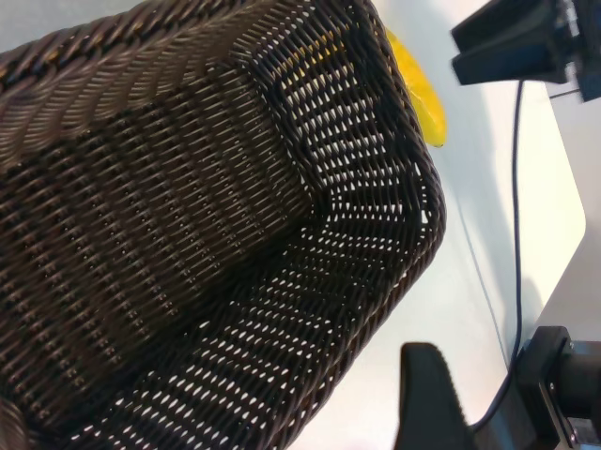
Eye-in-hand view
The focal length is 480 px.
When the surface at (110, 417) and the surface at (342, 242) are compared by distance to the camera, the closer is the surface at (110, 417).
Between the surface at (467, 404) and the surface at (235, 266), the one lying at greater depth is the surface at (467, 404).
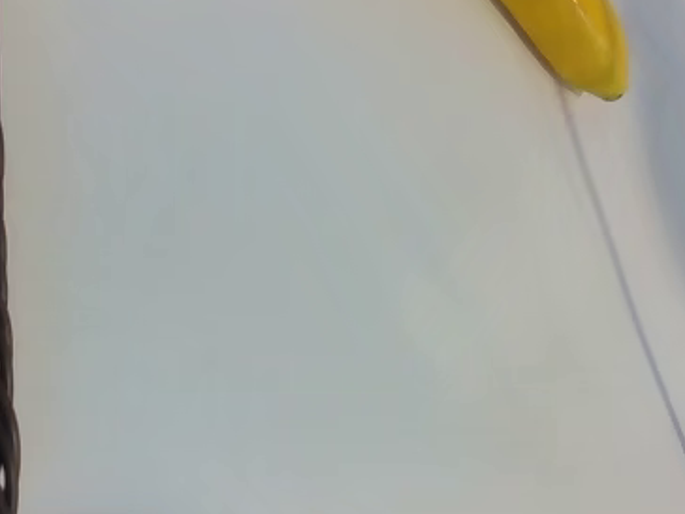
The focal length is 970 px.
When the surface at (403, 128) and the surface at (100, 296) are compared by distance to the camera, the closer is the surface at (100, 296).
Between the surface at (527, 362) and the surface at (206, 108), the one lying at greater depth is the surface at (527, 362).
